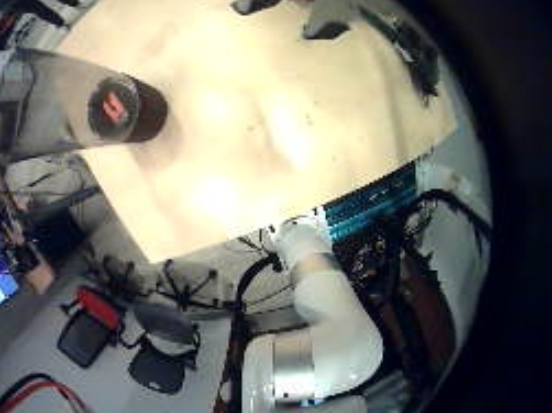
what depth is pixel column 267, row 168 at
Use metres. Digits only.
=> 0.306
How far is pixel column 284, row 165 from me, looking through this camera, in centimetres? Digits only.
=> 31.1
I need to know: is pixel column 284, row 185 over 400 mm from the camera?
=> no
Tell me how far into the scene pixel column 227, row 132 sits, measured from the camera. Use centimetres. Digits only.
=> 27.2
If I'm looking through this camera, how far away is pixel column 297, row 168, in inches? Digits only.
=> 12.5
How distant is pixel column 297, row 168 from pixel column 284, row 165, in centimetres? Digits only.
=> 2.5
